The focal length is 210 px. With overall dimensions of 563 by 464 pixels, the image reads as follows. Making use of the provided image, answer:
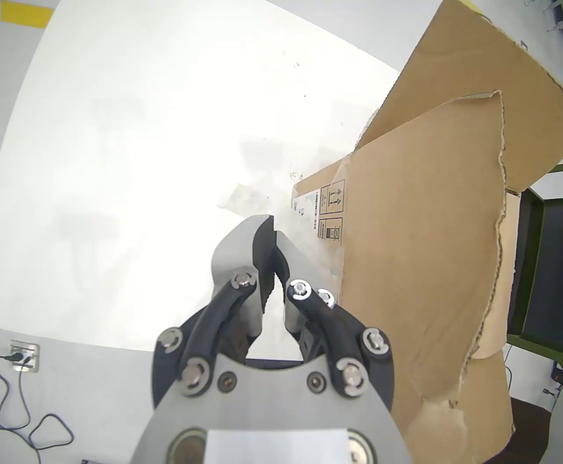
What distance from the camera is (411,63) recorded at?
14.4cm

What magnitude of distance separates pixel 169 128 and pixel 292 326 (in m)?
0.326

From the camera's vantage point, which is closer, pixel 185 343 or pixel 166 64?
pixel 185 343

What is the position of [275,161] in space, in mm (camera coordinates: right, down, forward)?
(1, -120, 344)

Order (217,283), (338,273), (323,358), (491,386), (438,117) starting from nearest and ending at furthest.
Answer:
(323,358)
(217,283)
(438,117)
(338,273)
(491,386)

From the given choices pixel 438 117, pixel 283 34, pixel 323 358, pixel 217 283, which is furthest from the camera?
pixel 283 34

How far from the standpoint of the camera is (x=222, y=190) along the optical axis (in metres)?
0.323

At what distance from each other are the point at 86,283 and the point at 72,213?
97 mm

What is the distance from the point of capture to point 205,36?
304 mm

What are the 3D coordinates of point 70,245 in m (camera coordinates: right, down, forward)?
(-0.274, 0.016, 0.268)

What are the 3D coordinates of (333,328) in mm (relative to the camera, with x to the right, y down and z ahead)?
(19, 31, 69)

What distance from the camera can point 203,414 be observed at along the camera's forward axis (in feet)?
0.180

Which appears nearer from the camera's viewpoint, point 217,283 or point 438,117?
point 217,283

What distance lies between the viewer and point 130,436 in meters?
0.297

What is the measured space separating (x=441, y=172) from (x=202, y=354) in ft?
0.469

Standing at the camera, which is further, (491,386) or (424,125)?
(491,386)

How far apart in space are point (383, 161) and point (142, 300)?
0.341 meters

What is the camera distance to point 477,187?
0.094 metres

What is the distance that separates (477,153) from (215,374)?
0.471ft

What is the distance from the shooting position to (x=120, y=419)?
11.52 inches

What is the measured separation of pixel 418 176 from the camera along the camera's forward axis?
4.96 inches

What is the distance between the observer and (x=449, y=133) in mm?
107

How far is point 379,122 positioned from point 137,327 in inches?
15.23
